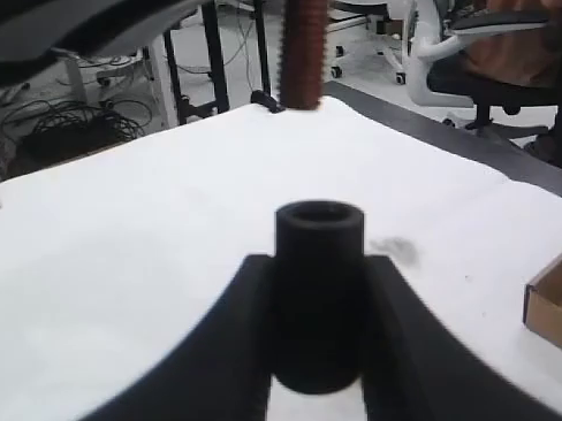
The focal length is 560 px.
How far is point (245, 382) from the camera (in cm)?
7.5
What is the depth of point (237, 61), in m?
3.193
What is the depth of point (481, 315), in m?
0.477
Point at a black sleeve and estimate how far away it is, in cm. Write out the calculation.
Position in the image: (318, 232)
Opposite edges: (319, 200), (319, 393)
Apparent size = 393 − 200 = 193 px
True size ≈ 3.7 cm
Depth = focal length × true size ÷ apparent size = 560 × 3.7 ÷ 193 = 10.7 cm
